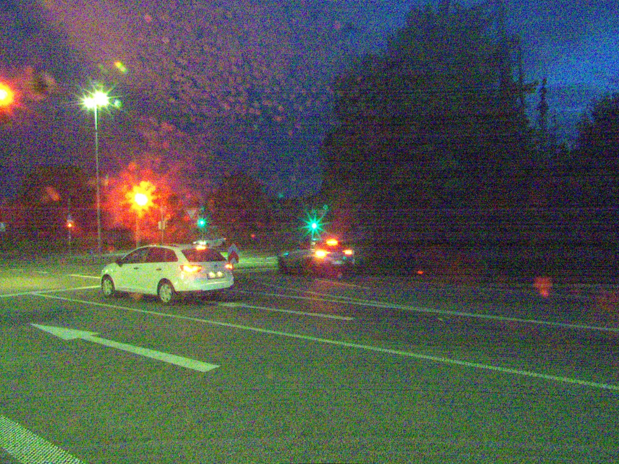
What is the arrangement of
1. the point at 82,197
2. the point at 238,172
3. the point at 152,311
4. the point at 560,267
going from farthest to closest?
1. the point at 238,172
2. the point at 82,197
3. the point at 560,267
4. the point at 152,311

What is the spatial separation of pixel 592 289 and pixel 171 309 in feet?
39.4

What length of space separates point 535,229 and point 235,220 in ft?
190

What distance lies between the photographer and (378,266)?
20920mm

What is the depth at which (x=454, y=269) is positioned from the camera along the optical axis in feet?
57.8

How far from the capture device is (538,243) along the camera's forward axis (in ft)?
51.4

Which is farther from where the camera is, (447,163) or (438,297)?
(447,163)

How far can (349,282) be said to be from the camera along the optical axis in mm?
14402

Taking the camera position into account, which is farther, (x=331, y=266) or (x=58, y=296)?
(x=331, y=266)

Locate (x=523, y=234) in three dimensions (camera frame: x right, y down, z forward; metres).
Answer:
(9.29, 0.11, 16.07)

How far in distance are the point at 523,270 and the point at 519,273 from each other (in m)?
0.54

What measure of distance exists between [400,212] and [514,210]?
7459 mm

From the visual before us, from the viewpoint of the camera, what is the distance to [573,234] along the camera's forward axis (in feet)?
48.3

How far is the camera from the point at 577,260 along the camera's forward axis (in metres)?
14.5

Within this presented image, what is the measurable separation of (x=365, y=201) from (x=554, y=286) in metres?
16.5

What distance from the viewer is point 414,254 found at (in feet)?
68.6

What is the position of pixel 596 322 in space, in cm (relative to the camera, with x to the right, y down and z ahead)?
(563, 171, 716)

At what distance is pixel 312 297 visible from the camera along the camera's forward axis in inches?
408

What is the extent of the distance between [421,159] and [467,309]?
12.2 metres

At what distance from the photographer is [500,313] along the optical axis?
26.4 feet

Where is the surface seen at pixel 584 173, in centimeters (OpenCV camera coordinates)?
(1286, -262, 1719)

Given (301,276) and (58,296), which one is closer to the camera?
(58,296)

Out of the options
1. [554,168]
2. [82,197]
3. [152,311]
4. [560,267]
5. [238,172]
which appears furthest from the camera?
[238,172]
